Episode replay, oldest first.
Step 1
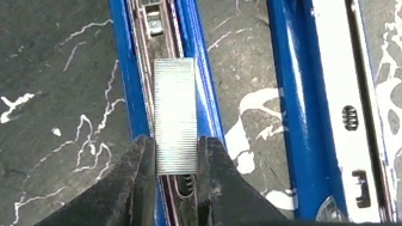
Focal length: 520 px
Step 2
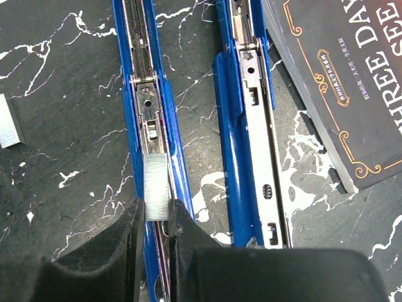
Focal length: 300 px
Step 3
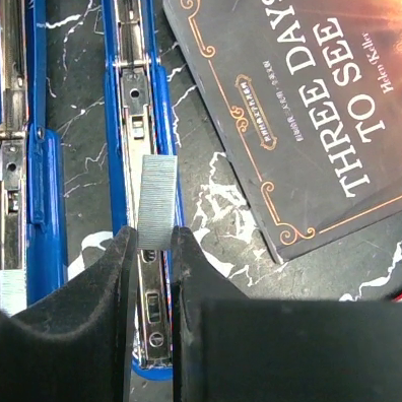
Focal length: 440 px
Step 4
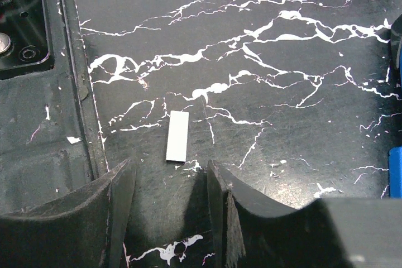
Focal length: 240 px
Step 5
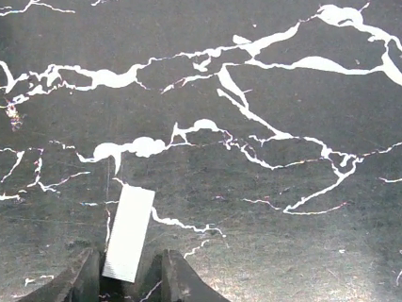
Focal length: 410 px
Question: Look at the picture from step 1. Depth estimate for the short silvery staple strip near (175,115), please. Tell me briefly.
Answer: 15.3 cm or so.

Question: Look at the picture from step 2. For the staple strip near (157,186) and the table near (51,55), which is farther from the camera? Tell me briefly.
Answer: It would be the table.

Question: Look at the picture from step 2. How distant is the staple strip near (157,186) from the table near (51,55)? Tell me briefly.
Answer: Around 12.3 cm, point to point.

